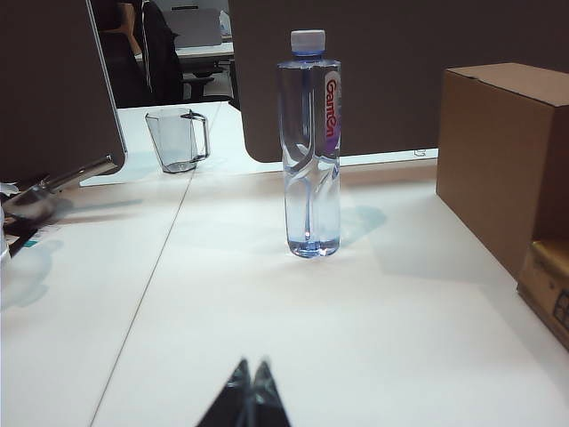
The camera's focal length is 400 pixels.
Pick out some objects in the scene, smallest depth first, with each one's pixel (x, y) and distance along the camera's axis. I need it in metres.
1. brown cardboard box: [543, 283], 0.338 m
2. clear plastic water bottle: [308, 85], 0.373 m
3. brown cardboard box: [503, 165], 0.397 m
4. clear measuring cup: [173, 137], 0.708 m
5. black office chair: [164, 74], 2.765 m

